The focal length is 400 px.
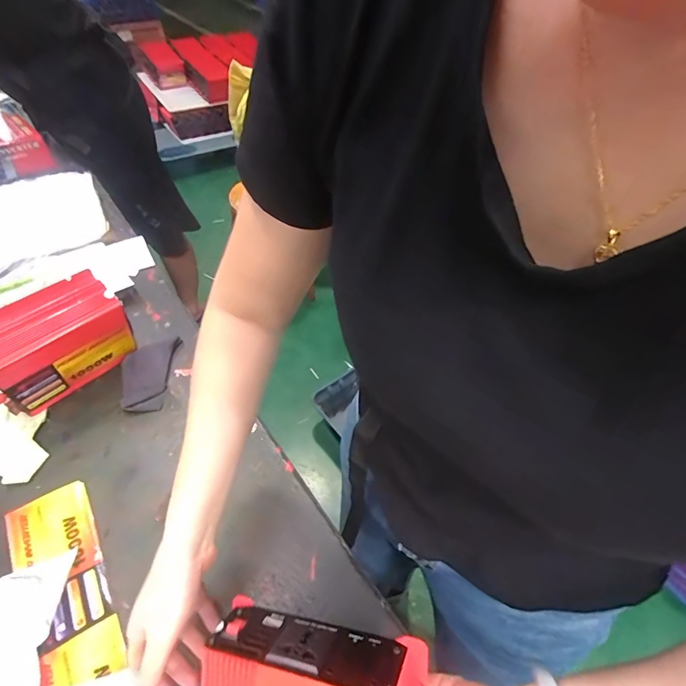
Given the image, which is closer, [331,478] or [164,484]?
[164,484]

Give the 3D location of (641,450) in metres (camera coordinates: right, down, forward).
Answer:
(0.108, 0.039, 0.147)

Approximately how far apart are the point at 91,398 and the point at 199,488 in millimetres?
341

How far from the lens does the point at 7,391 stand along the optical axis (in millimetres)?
479

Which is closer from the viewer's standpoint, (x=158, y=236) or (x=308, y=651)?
(x=308, y=651)

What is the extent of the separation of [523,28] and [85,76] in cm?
111.8

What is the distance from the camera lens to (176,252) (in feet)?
4.38

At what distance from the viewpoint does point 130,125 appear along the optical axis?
1.05m

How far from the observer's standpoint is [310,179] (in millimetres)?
233

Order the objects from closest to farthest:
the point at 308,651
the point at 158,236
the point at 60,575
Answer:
the point at 308,651, the point at 60,575, the point at 158,236

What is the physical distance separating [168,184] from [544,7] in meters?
1.34

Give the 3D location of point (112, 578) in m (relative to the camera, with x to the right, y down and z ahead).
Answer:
(-0.260, 0.266, 0.444)

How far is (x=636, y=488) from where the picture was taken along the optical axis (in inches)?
5.99

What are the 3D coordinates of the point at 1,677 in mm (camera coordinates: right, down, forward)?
(-325, 319, 372)

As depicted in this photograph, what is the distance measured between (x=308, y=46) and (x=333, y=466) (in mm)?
1297

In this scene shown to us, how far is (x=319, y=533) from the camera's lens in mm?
495

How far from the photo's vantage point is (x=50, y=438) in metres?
0.53

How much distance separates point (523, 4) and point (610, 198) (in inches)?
2.92

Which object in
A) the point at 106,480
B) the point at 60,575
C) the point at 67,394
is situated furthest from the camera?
the point at 67,394

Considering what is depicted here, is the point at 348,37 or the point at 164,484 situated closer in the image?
the point at 348,37

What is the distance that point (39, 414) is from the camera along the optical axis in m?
0.55

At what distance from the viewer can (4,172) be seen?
0.92 m

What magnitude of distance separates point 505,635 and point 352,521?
0.21 meters
